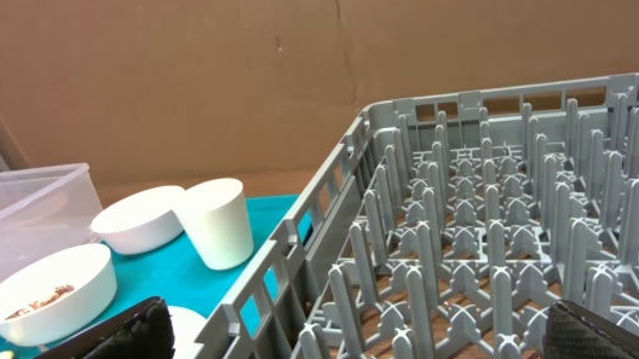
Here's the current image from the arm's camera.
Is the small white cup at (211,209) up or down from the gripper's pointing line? down
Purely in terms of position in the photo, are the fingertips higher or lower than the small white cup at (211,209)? lower
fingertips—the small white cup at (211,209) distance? 33.5 cm
